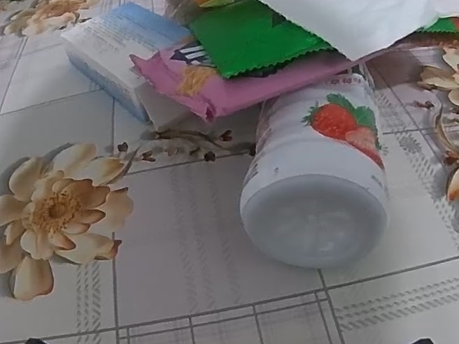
Input: For a two-finger grasp, how wide is the bottle at (314, 197)? Use a full sentence.
Output: Measured across, the bottle at (314, 197) comes to 0.058 m.
Input: What would the bottle at (314, 197) measure tip to tip? Use a full sentence.
Output: In the real world, the longest dimension of the bottle at (314, 197) is about 0.082 m.
